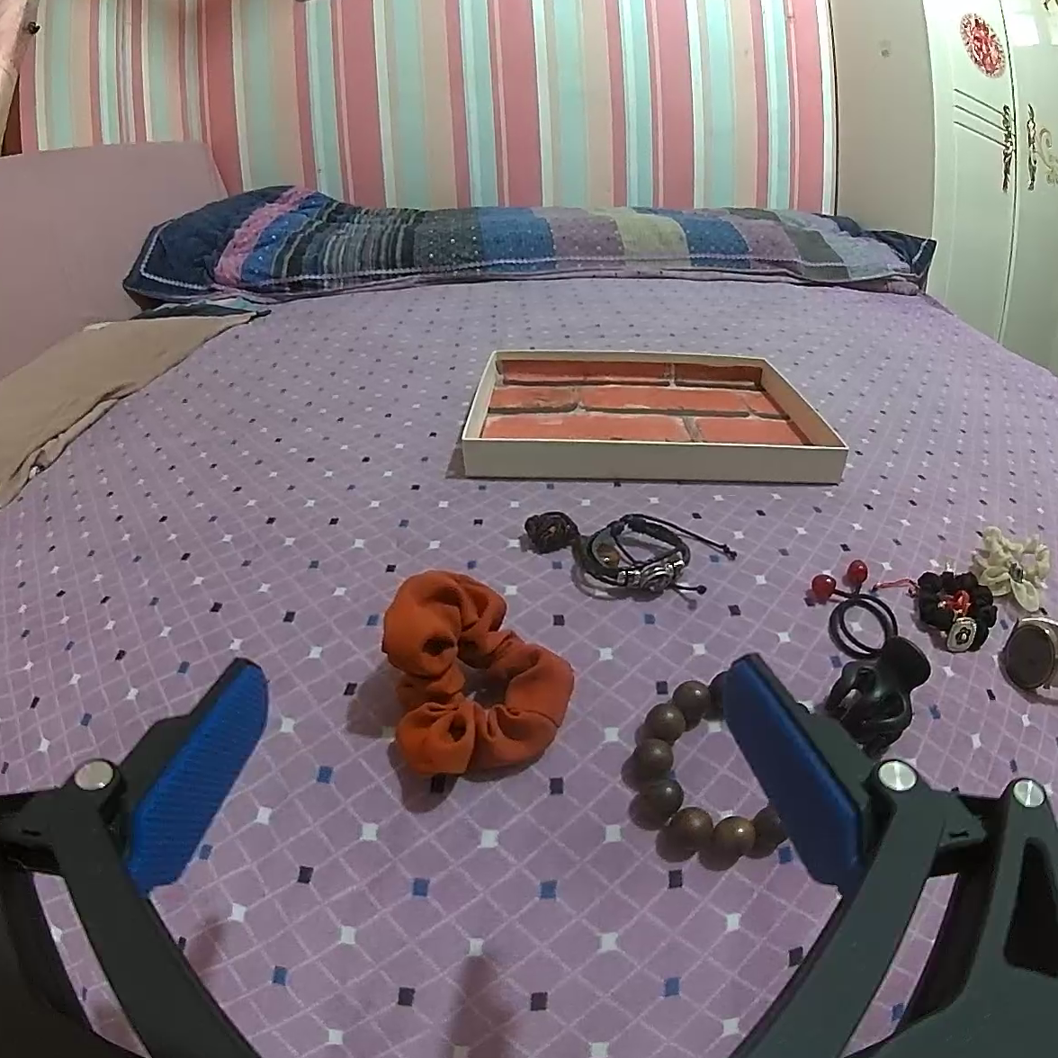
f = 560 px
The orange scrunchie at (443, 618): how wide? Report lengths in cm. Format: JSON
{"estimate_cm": 7.2}
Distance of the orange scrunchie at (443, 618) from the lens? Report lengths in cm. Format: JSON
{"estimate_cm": 24.1}
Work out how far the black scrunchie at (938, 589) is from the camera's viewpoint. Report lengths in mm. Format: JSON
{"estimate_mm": 269}
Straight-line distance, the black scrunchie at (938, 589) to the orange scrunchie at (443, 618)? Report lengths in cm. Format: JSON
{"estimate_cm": 31.2}
